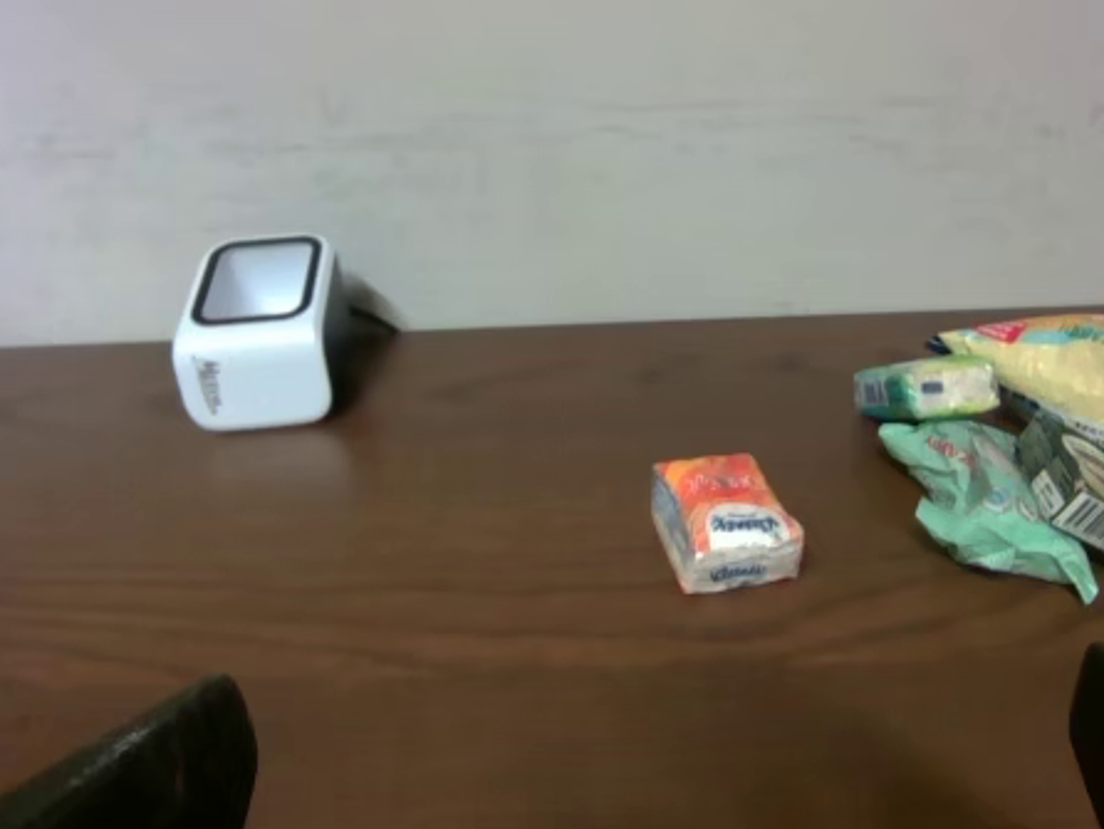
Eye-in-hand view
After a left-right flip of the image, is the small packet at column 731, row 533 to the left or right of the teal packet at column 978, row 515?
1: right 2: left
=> 1
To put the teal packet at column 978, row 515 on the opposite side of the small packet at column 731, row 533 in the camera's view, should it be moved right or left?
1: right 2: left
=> 2
